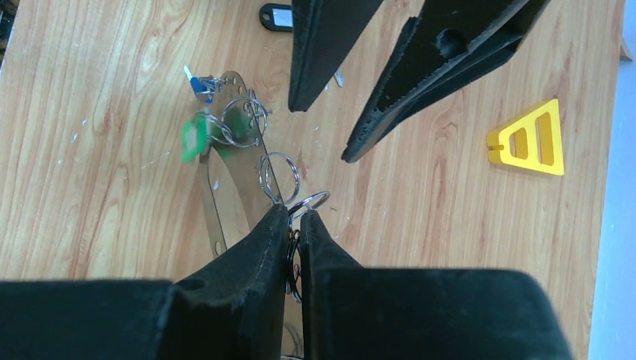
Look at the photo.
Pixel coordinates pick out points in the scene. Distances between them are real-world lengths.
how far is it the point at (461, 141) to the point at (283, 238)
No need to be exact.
333 mm
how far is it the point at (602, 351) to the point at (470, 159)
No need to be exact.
380 mm
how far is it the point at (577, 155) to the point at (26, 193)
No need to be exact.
616 mm
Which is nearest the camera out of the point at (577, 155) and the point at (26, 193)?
the point at (26, 193)
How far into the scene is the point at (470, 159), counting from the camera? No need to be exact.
411 mm
